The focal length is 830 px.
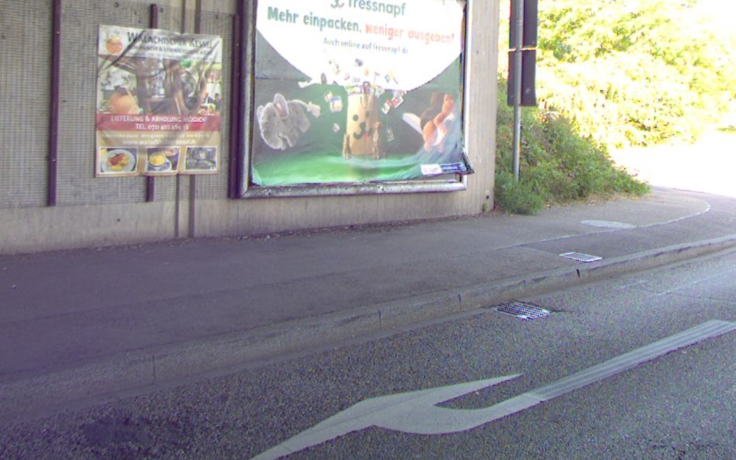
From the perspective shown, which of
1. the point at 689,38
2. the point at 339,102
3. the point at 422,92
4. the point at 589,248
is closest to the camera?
the point at 589,248

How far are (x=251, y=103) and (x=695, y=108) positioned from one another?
158 feet

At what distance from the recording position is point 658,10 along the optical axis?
2189 inches

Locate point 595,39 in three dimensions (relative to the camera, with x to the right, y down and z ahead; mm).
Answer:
(16007, -12848, 58319)

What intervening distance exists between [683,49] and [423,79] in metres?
49.2

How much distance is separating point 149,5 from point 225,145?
172 cm

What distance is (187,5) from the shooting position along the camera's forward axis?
8789 mm

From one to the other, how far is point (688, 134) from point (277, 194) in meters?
45.7

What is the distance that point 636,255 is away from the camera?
9634 millimetres

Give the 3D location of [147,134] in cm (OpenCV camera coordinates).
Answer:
(-230, -95, 855)

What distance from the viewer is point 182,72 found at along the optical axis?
875 centimetres

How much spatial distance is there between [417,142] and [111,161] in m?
4.34

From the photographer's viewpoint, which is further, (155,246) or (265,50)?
(265,50)

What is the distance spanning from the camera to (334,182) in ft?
33.7

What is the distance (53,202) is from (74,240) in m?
0.44

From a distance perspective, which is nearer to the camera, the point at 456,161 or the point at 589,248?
the point at 589,248

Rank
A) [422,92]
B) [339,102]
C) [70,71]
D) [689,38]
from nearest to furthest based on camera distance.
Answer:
[70,71] → [339,102] → [422,92] → [689,38]

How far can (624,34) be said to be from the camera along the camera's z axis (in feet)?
192

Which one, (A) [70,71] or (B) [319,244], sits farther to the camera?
(B) [319,244]

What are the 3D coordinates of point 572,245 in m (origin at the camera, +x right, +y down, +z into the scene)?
(2.30, 0.16, 9.70)

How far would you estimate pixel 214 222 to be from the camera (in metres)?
9.29

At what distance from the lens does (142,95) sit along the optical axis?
27.7ft

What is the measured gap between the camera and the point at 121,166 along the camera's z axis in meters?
8.42
